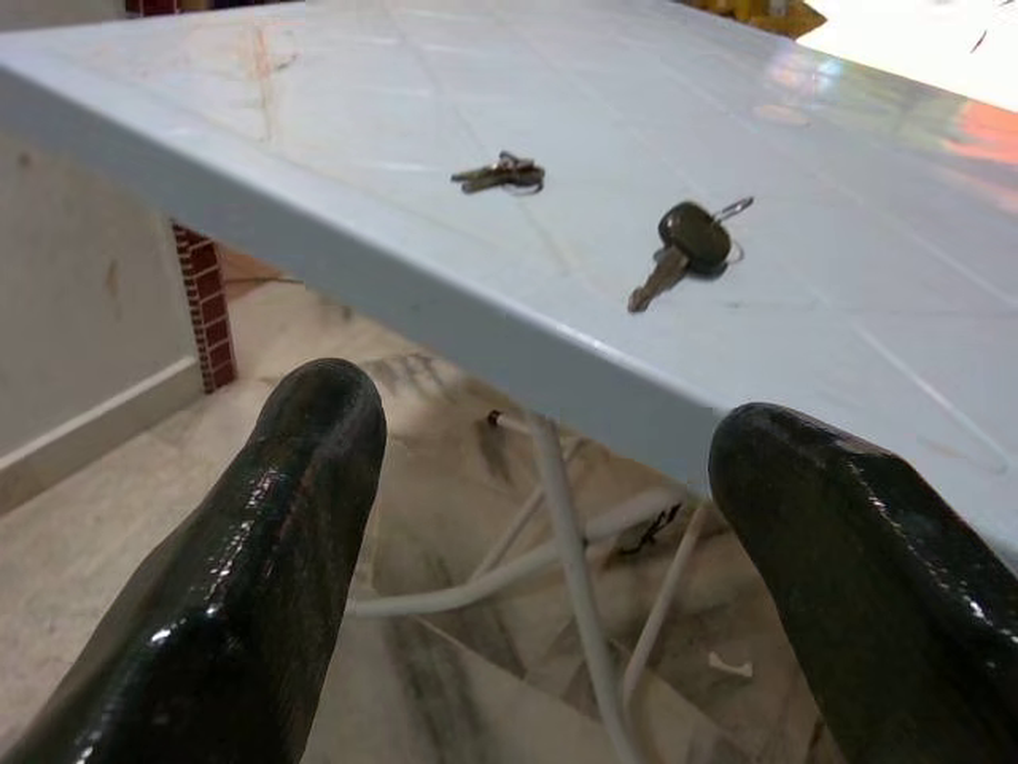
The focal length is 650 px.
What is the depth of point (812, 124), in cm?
50.4
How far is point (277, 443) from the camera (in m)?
0.075
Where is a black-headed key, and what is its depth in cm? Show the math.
Location: (694, 237)
Edge pixels: (664, 244), (724, 268)
Apparent size = √((724 − 664)² + (268 − 244)²) = 65 px
Real size ≈ 2.9 cm
Distance from the camera = focal length × real size ÷ apparent size = 650 × 2.9 ÷ 65 = 29.0 cm
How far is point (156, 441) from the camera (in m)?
1.071
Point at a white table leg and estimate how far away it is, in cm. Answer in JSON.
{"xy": [570, 541], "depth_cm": 60.7}
